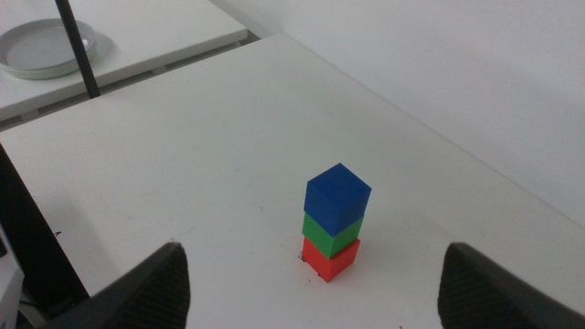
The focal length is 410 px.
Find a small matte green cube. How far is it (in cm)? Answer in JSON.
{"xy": [330, 245], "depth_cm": 47.1}
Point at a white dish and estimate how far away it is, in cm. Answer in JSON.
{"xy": [37, 58], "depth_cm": 79.1}
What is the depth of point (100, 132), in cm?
68.1
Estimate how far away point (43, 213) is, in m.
0.569
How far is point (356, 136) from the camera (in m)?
0.722
